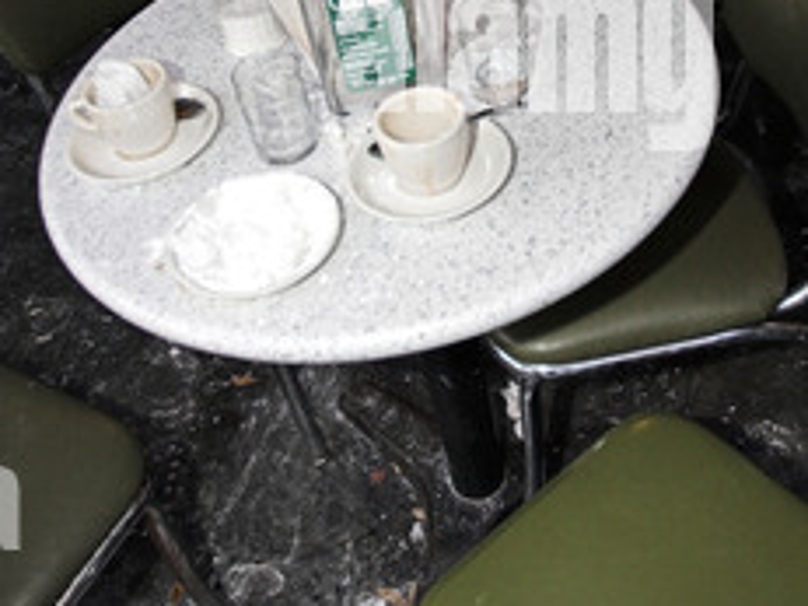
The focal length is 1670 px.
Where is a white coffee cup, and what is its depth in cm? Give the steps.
Position in the image: (424, 138)
Edge pixels: (410, 89), (438, 194)
Span in the image = √((438 - 410)² + (194 - 89)²) = 109 px
Actual span ≈ 9.3 cm
Distance from the camera = focal length · actual span / span in the image = 1670 · 9.3 / 109 = 142.5 cm
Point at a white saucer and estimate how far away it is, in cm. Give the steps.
Position in the image: (257, 236)
Edge pixels: (173, 260), (341, 208)
Span in the image = √((341 - 173)² + (260 - 208)²) = 176 px
Actual span ≈ 15.1 cm
Distance from the camera = focal length · actual span / span in the image = 1670 · 15.1 / 176 = 143.3 cm
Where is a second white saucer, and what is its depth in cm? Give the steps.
Position in the image: (452, 197)
Edge pixels: (355, 197), (512, 166)
Span in the image = √((512 - 355)² + (197 - 166)²) = 160 px
Actual span ≈ 14.1 cm
Distance from the camera = focal length · actual span / span in the image = 1670 · 14.1 / 160 = 147.2 cm
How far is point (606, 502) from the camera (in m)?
1.480
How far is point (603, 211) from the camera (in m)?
1.442
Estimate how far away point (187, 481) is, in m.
1.976
